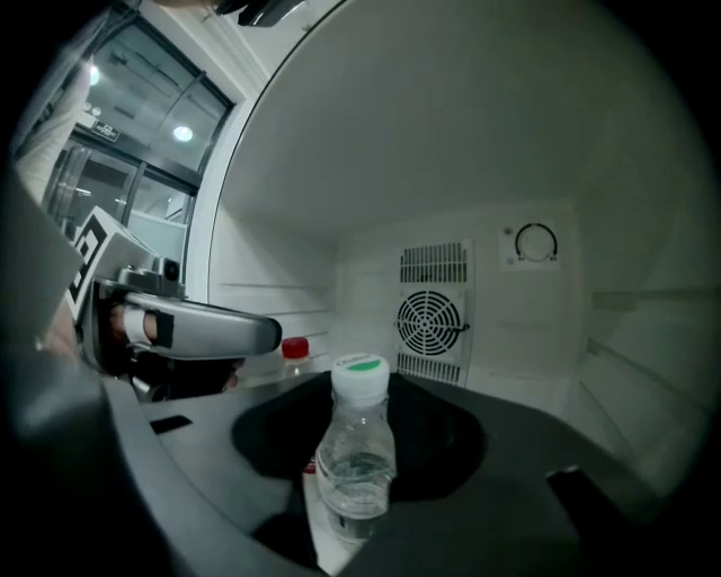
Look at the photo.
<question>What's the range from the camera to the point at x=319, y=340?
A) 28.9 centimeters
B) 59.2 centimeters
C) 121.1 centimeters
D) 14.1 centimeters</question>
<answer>A) 28.9 centimeters</answer>
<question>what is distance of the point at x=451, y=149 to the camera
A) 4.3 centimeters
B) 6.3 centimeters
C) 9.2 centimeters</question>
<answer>C) 9.2 centimeters</answer>
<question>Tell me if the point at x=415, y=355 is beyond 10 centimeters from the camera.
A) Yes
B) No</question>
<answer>A) Yes</answer>
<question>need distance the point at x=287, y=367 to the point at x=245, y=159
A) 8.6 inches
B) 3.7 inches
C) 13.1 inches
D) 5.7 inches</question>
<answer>A) 8.6 inches</answer>
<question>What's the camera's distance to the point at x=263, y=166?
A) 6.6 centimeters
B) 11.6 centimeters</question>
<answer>B) 11.6 centimeters</answer>
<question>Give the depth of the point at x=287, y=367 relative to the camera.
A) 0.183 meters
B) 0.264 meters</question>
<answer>A) 0.183 meters</answer>
